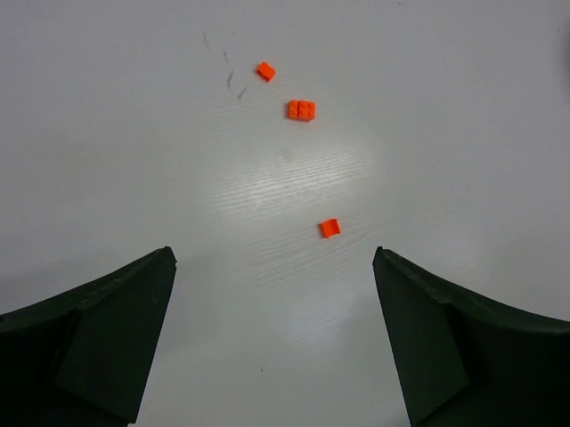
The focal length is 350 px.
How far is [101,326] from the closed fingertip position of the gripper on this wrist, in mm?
72

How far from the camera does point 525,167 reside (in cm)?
44.9

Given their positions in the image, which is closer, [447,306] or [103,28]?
[447,306]

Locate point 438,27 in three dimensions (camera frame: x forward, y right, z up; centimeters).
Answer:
(40.5, 17.6, 21.9)

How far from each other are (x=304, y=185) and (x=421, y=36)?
0.748 ft

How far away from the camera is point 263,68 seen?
0.327 metres

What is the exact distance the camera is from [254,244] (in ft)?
1.073

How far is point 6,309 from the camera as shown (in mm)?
261

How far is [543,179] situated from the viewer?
1.509 ft

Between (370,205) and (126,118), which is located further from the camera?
(370,205)

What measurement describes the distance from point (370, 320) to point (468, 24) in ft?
1.217

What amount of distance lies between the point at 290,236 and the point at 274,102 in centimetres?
13.0

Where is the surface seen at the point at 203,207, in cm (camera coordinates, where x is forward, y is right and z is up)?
(31.2, -7.6, 0.6)

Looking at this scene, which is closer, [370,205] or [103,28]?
[103,28]

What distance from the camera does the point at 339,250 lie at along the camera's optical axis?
35.7 centimetres

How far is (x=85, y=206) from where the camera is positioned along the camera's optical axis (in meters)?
0.280

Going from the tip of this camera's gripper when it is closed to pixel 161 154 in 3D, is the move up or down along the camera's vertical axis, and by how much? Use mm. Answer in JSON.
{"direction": "up", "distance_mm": 70}

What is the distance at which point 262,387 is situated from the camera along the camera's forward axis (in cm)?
32.7

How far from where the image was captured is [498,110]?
0.434 m

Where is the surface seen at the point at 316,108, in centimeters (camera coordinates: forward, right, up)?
(35.1, 2.8, 10.6)

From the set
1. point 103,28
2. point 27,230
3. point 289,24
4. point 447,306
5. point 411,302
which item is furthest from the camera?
point 289,24

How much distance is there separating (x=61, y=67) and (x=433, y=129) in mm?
370

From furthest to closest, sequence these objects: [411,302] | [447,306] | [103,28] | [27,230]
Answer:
[103,28] → [27,230] → [411,302] → [447,306]

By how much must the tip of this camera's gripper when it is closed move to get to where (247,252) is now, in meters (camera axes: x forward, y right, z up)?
(0.175, -0.032, -0.017)

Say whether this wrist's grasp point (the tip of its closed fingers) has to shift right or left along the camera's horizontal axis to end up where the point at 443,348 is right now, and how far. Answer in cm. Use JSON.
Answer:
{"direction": "right", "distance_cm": 4.5}

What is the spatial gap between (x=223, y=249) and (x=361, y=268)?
145 mm

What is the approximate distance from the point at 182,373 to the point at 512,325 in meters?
0.298
